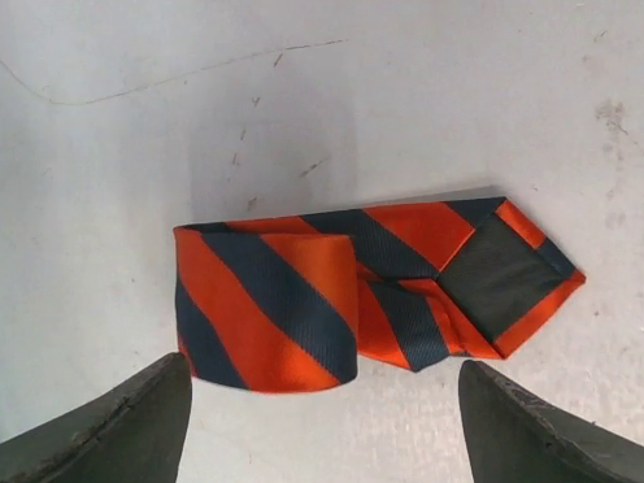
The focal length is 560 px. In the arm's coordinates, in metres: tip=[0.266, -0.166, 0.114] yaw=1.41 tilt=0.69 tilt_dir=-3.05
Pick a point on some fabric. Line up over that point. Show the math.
Fabric: at (410, 284)
Spot straight below the gripper: (353, 321)
Gap right in the picture ≈ 0.018 m
Gap up in the picture ≈ 0.006 m
Picture right, in the arm's axes = (cos(yaw), sin(yaw)) = (cos(1.41), sin(1.41)) = (0.160, 0.987)
Picture up, in the arm's axes = (-sin(yaw), cos(yaw)) = (-0.987, 0.160)
Move = gap right × picture right + gap up × picture up = 0.018 × (0.160, 0.987) + 0.006 × (-0.987, 0.160) = (-0.003, 0.019) m
Goal = tip + move = (0.266, -0.166) + (-0.003, 0.019) = (0.263, -0.147) m
Distance to move = √((-0.003)² + 0.019²) = 0.019 m
Lined up already (within 0.02 m)? 0.019 < 0.02, so yes
